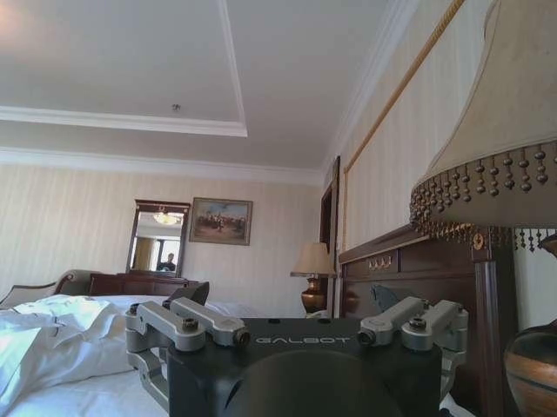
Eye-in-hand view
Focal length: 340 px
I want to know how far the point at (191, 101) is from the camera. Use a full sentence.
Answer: The distance from the camera to the point at (191, 101) is 3.35 metres.
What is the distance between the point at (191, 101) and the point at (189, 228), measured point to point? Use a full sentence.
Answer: The 3D distance between the point at (191, 101) and the point at (189, 228) comes to 1.79 metres.
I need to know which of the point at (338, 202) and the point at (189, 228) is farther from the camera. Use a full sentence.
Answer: Of the pair the point at (338, 202) and the point at (189, 228), the one farther out is the point at (189, 228).
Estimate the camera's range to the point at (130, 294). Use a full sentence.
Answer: The z-distance from the camera to the point at (130, 294) is 3.87 metres.
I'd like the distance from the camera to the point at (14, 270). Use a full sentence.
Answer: The distance from the camera to the point at (14, 270) is 4.37 metres.
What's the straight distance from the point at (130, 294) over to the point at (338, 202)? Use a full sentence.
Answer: The vector from the point at (130, 294) to the point at (338, 202) has a length of 2.53 metres.
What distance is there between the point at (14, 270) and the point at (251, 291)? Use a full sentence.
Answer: distance from the point at (14, 270) to the point at (251, 291) is roughly 3.09 metres
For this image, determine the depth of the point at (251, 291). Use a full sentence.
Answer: From the lens, the point at (251, 291) is about 4.35 metres away.
